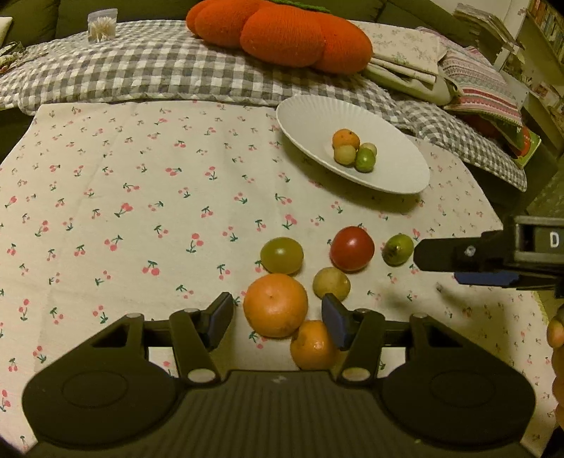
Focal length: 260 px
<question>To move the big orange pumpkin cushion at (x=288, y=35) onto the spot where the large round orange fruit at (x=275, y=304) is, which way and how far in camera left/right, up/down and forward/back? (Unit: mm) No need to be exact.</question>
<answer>17 to the left; 331 down; 154 back</answer>
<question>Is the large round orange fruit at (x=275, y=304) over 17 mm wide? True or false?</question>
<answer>true</answer>
